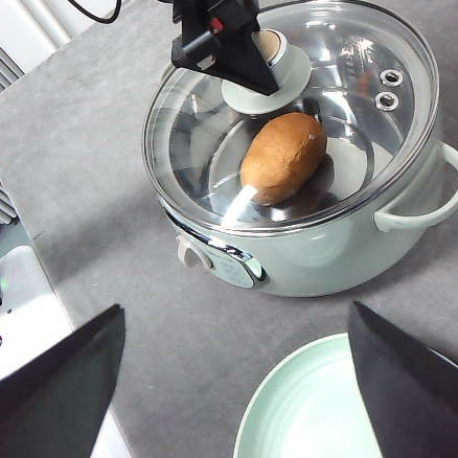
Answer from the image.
the potato, width
In mm, please. Answer: 57
How much length does the potato have in mm? Answer: 82
What's the distance from my viewpoint to the potato in mm? Answer: 402
